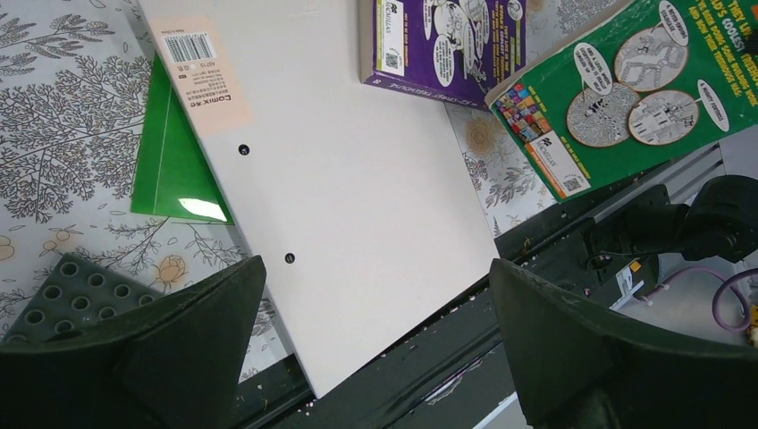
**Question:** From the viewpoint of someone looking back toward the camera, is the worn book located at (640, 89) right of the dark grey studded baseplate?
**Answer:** No

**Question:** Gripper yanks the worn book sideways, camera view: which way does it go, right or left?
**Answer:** Left

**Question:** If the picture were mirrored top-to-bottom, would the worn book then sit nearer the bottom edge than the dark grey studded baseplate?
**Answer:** Yes

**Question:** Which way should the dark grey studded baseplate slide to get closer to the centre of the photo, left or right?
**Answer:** Right

